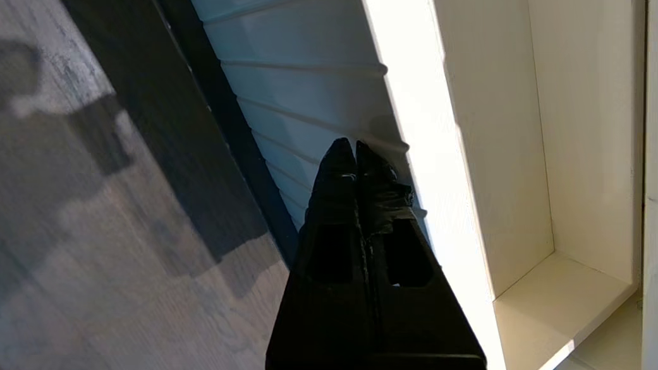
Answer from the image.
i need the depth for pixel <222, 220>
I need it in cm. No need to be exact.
53 cm
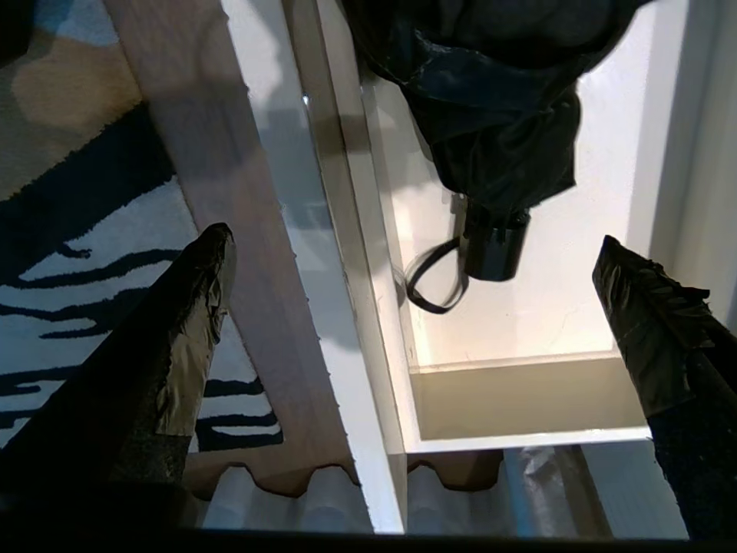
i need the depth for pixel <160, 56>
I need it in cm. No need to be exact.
54 cm
